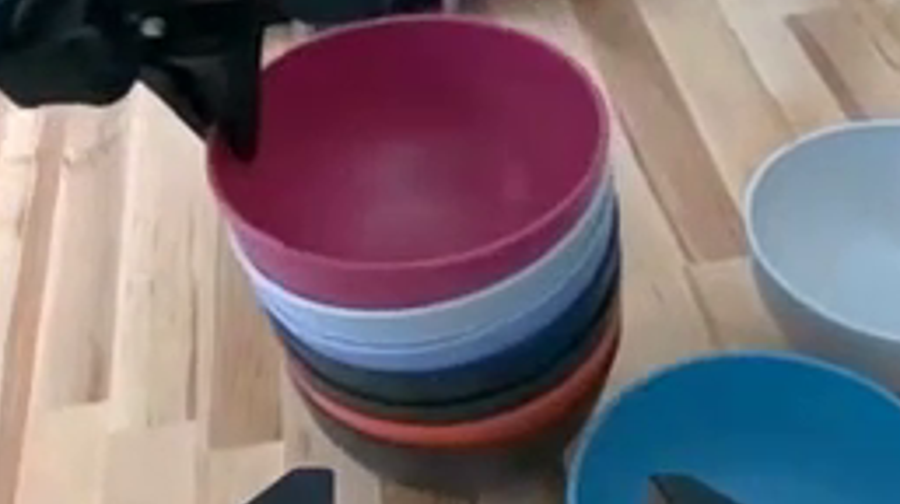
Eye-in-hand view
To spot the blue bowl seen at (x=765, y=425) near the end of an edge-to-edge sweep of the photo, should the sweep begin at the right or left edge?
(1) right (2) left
(2) left
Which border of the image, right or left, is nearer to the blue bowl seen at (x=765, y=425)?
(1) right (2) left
(1) right
